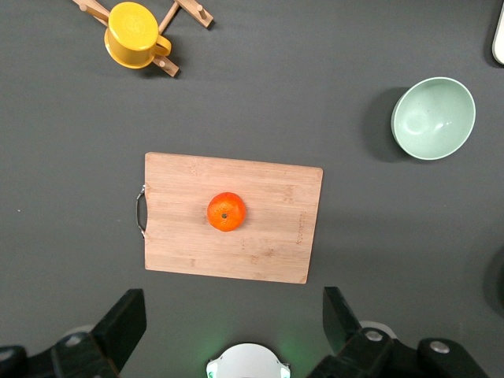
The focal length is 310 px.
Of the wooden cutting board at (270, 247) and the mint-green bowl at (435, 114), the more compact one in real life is the mint-green bowl.
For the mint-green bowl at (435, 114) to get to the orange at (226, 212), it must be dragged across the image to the left.
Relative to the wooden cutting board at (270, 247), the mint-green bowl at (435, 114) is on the right in the image.
